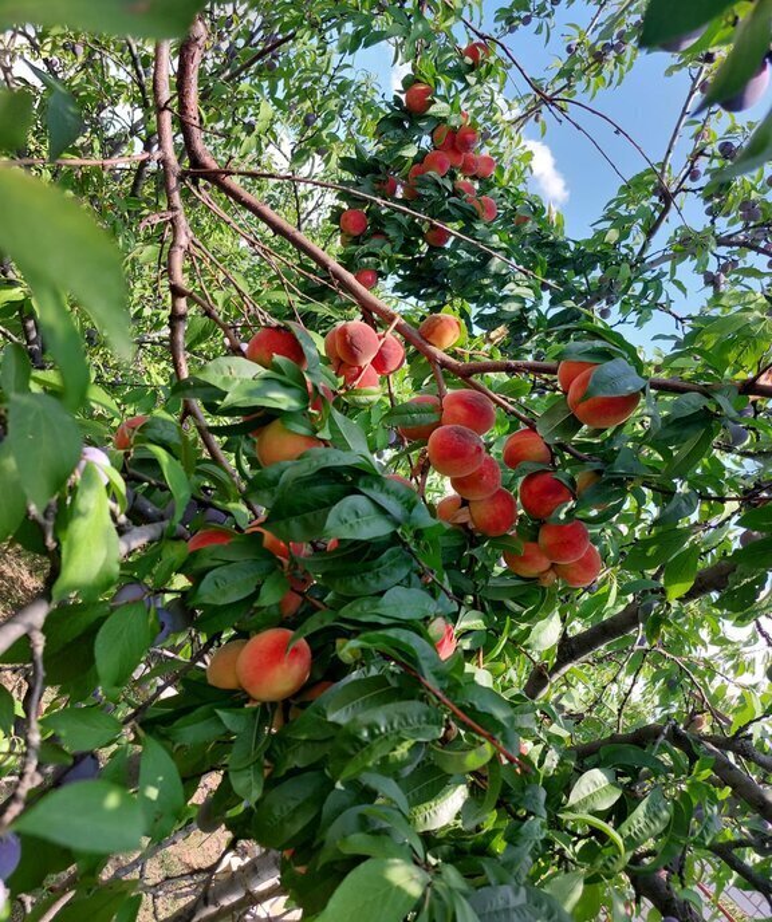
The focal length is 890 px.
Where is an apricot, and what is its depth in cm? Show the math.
Position in the image: (274, 665)
Edges: (241, 686), (307, 643)
Size in pixels = √((307 - 241)² + (686 - 643)²) = 79 px
True size ≈ 5.8 cm
Depth = focal length × true size / size in pixels = 890 × 5.8 / 79 = 65.3 cm
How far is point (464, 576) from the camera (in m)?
0.868
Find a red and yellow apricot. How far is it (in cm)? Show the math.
Position in the image: (599, 404)
Edges: (568, 394), (631, 414)
Size in pixels = √((631 - 568)² + (414 - 394)²) = 66 px
True size ≈ 6.0 cm
Depth = focal length × true size / size in pixels = 890 × 6.0 / 66 = 80.9 cm
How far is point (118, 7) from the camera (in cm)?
32.1
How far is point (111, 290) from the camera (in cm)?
32.5
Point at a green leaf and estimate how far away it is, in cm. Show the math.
Position in the image: (89, 542)
Edges: (85, 601), (94, 464)
Size in pixels = √((94 - 85)² + (601 - 464)²) = 137 px
True size ≈ 8.1 cm
Depth = focal length × true size / size in pixels = 890 × 8.1 / 137 = 52.6 cm
